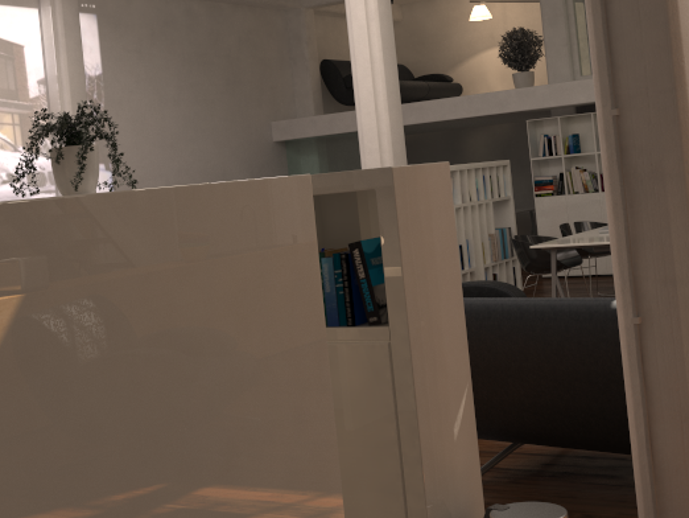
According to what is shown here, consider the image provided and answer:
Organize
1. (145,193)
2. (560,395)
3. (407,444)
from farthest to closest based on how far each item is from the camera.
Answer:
(560,395) → (407,444) → (145,193)

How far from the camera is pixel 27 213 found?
9.67 feet

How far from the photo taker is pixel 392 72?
1330 cm

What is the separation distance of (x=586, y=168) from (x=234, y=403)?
1548 cm

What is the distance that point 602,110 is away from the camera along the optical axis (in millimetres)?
5477

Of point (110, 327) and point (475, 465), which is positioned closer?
point (110, 327)

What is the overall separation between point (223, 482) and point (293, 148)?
17250 millimetres

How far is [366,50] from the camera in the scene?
43.0 ft

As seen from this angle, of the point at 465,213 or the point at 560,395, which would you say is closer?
the point at 560,395

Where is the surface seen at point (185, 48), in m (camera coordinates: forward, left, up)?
(18.34, 2.53, 3.35)

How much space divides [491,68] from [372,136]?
10.8 metres

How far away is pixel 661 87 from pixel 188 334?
2805mm

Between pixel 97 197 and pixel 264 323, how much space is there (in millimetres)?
886

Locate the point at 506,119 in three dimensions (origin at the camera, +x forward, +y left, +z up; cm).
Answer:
(2111, -288, 250)

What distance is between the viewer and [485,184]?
1525 cm

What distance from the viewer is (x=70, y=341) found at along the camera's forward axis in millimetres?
3068

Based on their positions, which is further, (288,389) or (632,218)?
(632,218)

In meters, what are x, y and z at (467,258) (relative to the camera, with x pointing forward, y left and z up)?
(14.56, -1.50, 0.02)

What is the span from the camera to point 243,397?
12.3 feet

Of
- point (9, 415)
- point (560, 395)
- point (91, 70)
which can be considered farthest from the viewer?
point (91, 70)

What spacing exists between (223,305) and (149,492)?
2.09ft

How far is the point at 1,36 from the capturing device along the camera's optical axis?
14896 mm

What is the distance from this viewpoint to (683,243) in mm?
5373
